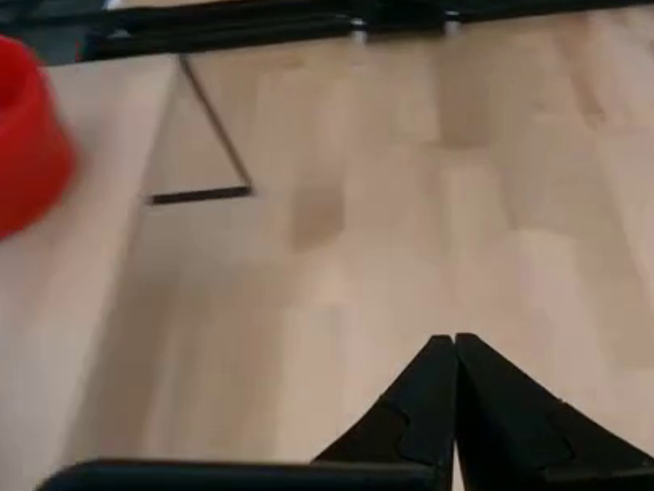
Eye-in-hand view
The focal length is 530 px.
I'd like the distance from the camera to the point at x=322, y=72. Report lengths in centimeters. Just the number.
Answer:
60.5
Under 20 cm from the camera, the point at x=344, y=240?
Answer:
No
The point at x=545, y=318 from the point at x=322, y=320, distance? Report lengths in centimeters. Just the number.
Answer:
17.1
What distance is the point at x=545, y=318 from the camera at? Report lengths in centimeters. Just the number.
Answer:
37.9
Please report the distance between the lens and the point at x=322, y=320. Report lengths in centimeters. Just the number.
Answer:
41.4
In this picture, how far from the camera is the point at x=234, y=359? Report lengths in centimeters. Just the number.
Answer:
40.7
